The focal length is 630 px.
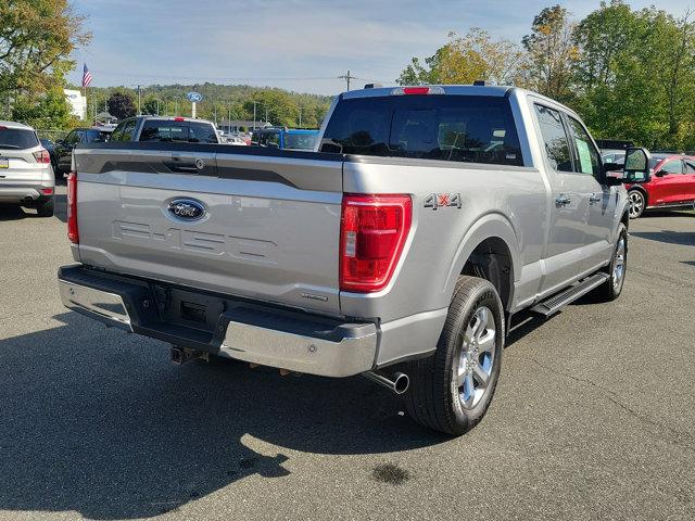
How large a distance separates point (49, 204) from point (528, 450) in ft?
35.3

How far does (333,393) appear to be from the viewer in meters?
4.25

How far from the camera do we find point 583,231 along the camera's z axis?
5.39m

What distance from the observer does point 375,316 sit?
2830mm

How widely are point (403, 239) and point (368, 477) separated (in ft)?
4.06

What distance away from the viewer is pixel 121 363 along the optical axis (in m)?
4.62

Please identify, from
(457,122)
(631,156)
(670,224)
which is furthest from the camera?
(670,224)

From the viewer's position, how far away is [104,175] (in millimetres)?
3510

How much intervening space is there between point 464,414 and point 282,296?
1.30 metres

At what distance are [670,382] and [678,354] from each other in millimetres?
775

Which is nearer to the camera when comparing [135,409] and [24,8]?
[135,409]

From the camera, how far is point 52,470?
10.3 feet

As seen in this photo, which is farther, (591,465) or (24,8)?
(24,8)

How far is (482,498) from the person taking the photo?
3014mm

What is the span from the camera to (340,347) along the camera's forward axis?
2.72 metres

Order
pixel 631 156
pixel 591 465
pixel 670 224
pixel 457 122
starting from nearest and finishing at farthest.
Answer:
pixel 591 465, pixel 457 122, pixel 631 156, pixel 670 224

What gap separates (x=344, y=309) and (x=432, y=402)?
2.90 ft

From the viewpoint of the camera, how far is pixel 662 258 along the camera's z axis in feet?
33.4

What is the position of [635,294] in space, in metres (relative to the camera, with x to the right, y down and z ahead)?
(3.41, 0.41, 7.52)

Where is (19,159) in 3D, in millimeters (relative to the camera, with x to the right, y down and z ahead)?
(-5610, -1734, 10844)

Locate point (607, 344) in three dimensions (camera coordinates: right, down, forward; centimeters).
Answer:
(225, 73, 549)

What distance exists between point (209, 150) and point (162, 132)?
11.3m

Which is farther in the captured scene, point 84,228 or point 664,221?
point 664,221
